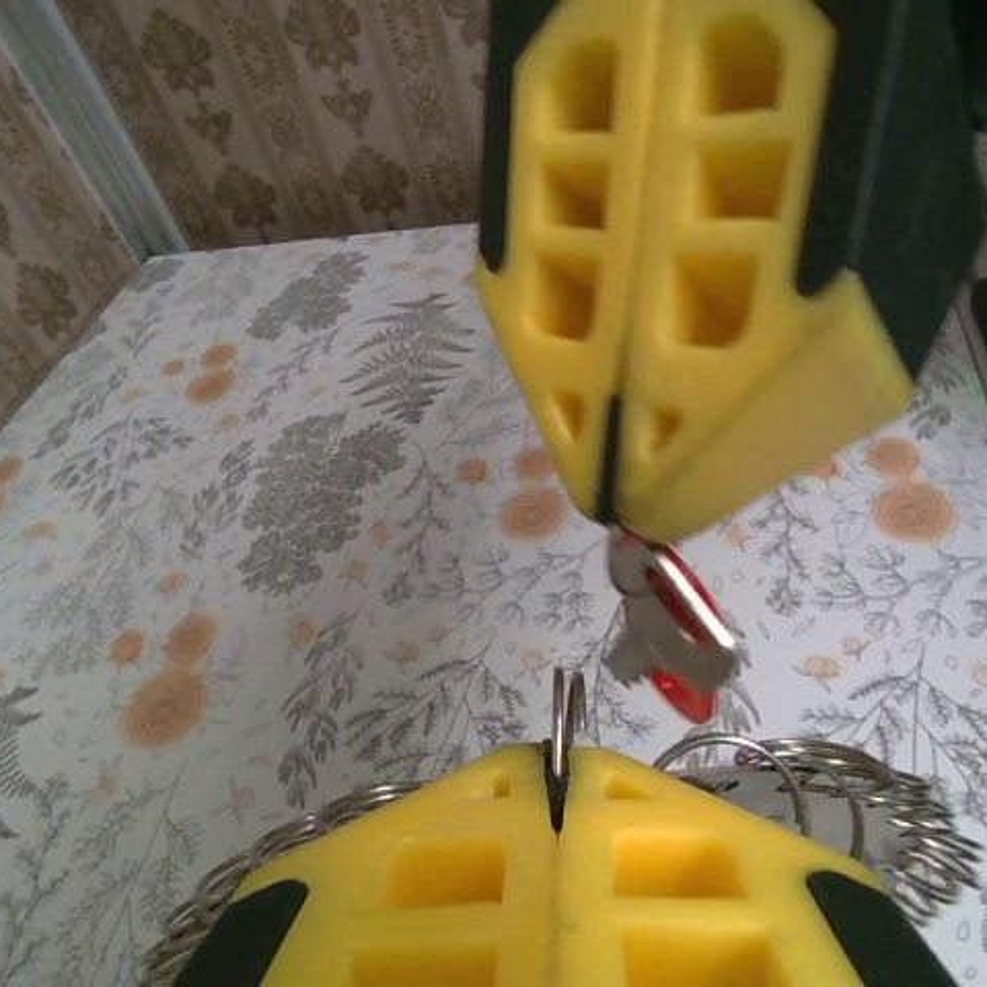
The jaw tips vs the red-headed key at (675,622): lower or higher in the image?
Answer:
In the image, the jaw tips appear lower than the red-headed key at (675,622).
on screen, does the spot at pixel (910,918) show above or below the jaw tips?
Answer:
In the image, the spot at pixel (910,918) is below the jaw tips.
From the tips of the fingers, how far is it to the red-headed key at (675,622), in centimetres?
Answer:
Around 3.2 cm, I'd say.
